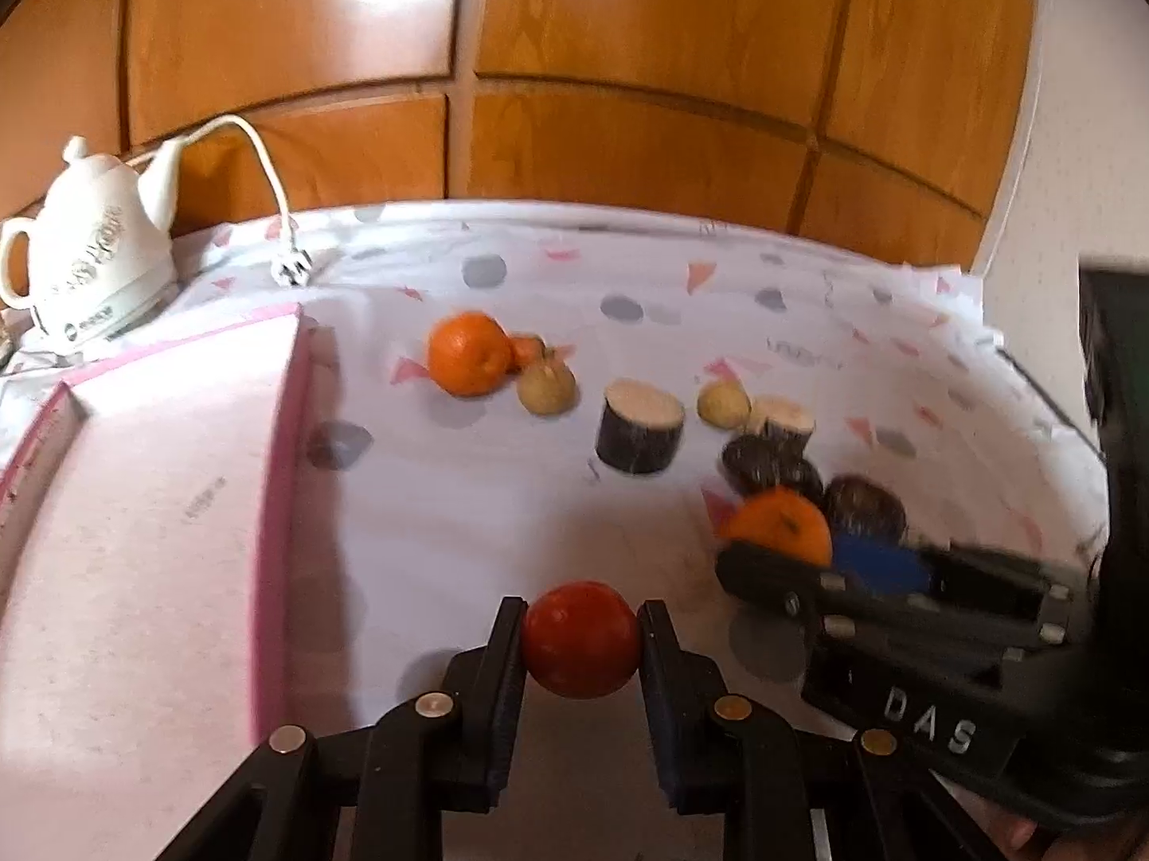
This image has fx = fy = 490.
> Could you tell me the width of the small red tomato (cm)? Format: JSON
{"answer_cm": 2.6}
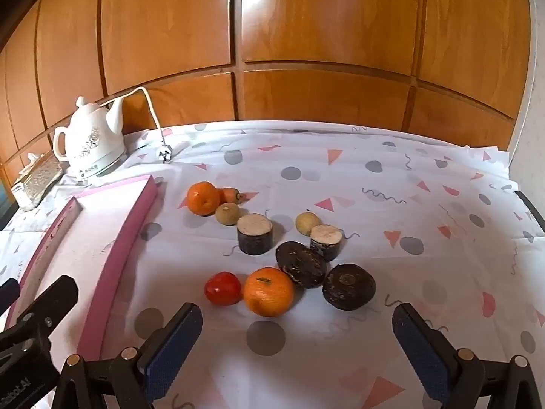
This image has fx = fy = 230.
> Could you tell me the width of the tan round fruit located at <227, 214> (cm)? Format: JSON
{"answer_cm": 2.8}
